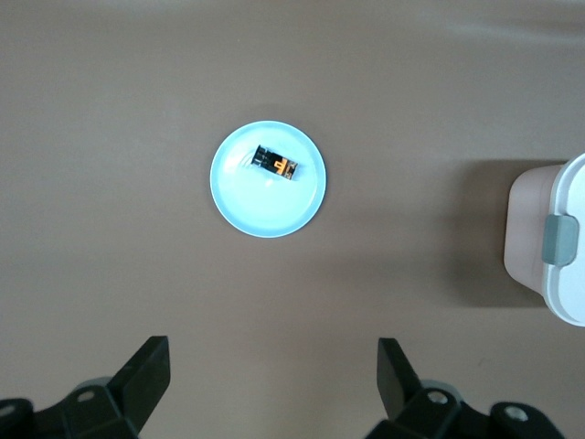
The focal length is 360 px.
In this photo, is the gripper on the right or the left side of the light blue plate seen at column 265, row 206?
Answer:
right
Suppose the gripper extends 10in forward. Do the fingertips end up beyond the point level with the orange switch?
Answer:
no
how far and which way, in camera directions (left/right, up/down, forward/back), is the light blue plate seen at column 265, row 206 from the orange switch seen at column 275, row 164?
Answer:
left by 0.7in / down by 2.5in / forward by 1.6in
